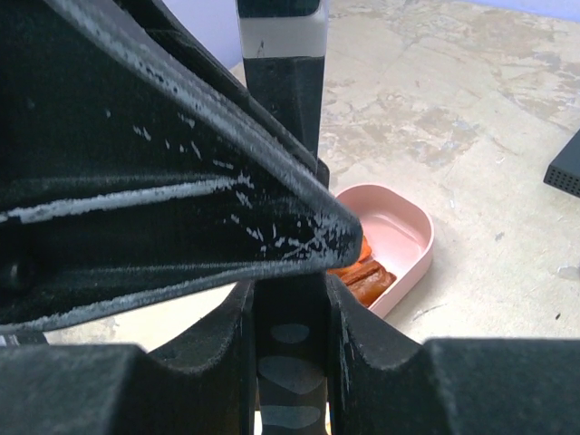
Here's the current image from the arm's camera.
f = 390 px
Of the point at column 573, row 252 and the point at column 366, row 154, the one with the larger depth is the point at column 366, row 154.
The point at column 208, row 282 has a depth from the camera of 85 millimetres.
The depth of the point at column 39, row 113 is 70 millimetres.
